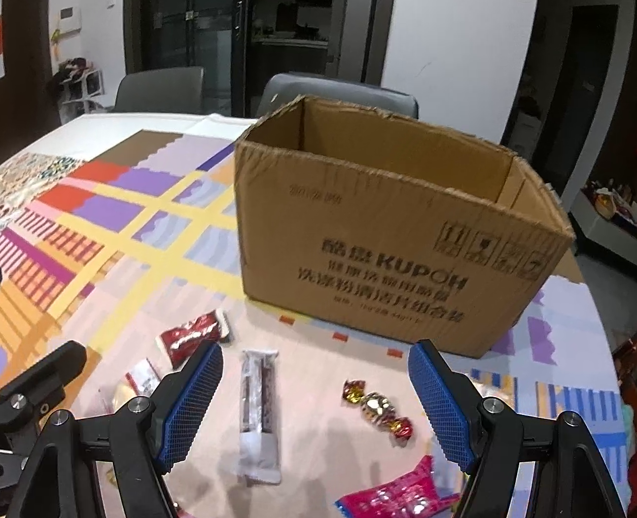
What distance is the open cardboard box at 390,255 from the camera at? Report lengths in cm. Just the number.
19.5
distance from camera to pixel 523,164? Report lengths in cm. Just the number.
23.5
Camera distance of pixel 449,39? Report lengths in cm. Just the number.
92.5
Please determine whether pixel 220,30 is closer to the camera than pixel 270,172.
no
Give the depth of pixel 279,14 relative to the camera. Report lengths in cm. Just the number.
279.2
Nearer to camera: pixel 396,120, or pixel 473,78?
pixel 396,120
